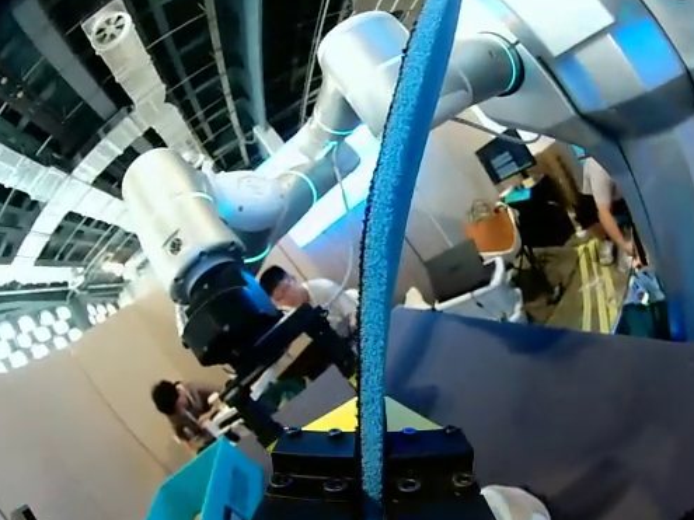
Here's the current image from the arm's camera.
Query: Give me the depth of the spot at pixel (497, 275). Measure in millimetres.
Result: About 1422 mm
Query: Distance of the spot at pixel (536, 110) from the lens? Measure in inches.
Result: About 15.5 in
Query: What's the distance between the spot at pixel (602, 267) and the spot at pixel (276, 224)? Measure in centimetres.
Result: About 200.0 cm
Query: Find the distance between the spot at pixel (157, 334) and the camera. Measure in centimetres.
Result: About 224.6 cm
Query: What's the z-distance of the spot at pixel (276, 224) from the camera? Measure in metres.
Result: About 0.403 m
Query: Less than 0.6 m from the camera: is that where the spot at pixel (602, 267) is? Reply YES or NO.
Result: NO
